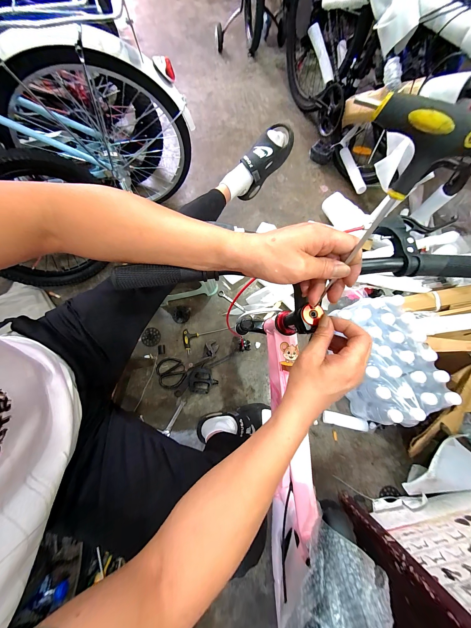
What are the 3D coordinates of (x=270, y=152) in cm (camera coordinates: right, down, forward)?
(10.9, -52.7, 70.6)

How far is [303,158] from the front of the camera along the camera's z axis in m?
1.171

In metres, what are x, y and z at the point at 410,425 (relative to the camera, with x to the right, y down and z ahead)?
(0.503, 0.322, 0.647)

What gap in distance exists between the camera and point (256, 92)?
1.291 m

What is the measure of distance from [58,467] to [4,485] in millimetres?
63

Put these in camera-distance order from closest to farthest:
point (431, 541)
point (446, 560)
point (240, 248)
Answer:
point (240, 248) < point (446, 560) < point (431, 541)

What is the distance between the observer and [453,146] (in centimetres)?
16.2

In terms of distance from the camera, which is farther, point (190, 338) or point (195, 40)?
point (195, 40)

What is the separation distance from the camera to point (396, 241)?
32.5 centimetres

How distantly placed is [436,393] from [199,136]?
5.207 feet

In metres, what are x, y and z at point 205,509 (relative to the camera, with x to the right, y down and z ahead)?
(-0.036, 0.223, 0.250)

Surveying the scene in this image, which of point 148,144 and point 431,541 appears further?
point 148,144

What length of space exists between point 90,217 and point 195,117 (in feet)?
4.661

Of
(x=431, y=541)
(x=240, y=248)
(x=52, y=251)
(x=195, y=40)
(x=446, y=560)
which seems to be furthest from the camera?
(x=195, y=40)

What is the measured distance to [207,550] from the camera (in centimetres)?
23.1

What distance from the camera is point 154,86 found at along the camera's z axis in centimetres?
58.7

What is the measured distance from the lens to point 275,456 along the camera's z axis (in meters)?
0.254

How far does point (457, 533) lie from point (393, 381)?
0.392 meters

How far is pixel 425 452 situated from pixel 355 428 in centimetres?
25.5

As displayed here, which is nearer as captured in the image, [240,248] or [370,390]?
[240,248]

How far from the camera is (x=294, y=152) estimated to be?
1.175m

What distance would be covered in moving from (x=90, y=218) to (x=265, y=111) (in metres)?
1.512

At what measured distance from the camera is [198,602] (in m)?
0.219
